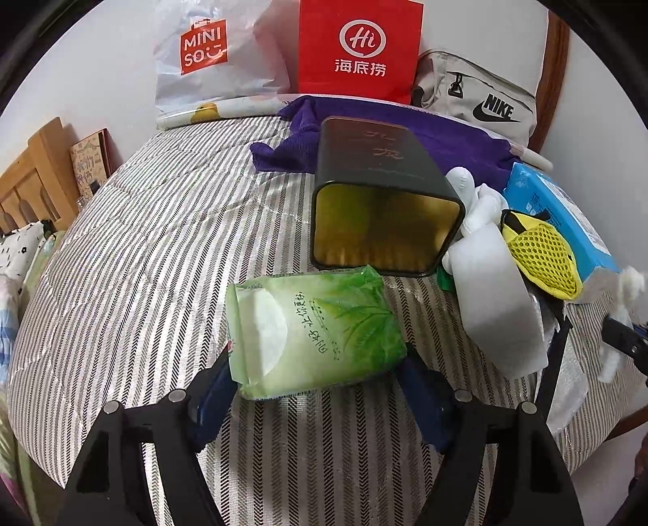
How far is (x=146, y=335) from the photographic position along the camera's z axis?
118mm

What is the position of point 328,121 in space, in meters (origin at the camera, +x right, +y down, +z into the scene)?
(0.006, -0.127, 0.168)

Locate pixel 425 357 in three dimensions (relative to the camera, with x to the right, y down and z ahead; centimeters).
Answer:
(5.7, 4.1, 12.2)

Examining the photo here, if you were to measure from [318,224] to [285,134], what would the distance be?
0.798ft

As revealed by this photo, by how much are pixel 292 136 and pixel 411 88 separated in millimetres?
372

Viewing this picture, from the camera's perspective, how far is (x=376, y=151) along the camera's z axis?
0.420 ft

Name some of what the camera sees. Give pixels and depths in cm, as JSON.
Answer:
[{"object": "dark open-mouthed tin", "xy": [384, 194], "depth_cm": 10.8}, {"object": "green plastic tissue pack", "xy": [314, 329], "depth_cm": 9.6}]

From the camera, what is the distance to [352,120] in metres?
0.168

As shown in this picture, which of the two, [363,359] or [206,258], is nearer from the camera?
[363,359]

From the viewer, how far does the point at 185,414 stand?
64mm

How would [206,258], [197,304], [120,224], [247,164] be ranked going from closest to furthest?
[197,304] < [206,258] < [120,224] < [247,164]

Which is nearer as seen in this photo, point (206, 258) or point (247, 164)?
point (206, 258)

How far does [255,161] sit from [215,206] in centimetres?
6.9

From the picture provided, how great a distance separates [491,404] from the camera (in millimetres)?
104

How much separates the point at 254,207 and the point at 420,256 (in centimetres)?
13.2

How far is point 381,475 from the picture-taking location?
3.37 inches

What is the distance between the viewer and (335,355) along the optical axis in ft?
0.304

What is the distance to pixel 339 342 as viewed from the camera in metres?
0.095
